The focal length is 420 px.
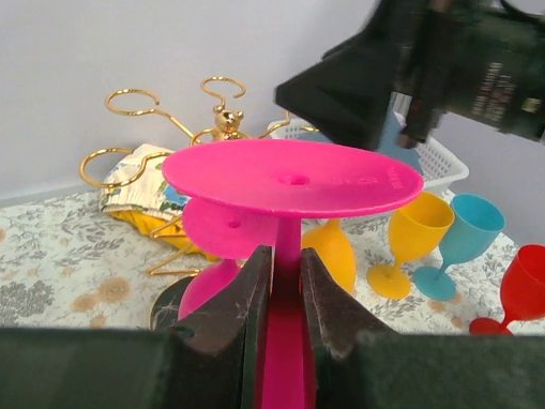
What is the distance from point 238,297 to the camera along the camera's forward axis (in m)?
0.10

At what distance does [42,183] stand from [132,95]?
0.22 meters

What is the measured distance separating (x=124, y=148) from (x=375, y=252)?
0.49 metres

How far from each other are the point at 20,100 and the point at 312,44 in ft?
1.73

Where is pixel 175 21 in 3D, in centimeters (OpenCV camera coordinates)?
(-15.7, -29.5, 67.6)

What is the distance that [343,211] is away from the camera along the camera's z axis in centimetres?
9.6

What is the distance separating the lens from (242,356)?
0.07 meters

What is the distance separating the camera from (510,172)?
2.816ft

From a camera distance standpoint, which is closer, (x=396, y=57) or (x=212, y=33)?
(x=396, y=57)

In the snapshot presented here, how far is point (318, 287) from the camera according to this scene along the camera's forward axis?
10.4 centimetres

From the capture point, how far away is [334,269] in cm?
40.1

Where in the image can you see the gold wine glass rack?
(227, 120)

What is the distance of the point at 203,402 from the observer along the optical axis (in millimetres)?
51

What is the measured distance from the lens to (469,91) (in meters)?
0.20

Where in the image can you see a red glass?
[531, 285]

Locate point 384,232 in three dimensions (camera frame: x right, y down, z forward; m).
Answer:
(0.213, 0.054, 0.781)

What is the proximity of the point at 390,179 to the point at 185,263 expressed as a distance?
1.881ft

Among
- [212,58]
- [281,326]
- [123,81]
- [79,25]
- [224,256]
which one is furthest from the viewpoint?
[212,58]

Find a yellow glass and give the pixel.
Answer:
[419,233]

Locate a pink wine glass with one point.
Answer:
[291,180]

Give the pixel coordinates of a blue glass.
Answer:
[467, 233]

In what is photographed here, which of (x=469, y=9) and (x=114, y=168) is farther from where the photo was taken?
(x=114, y=168)
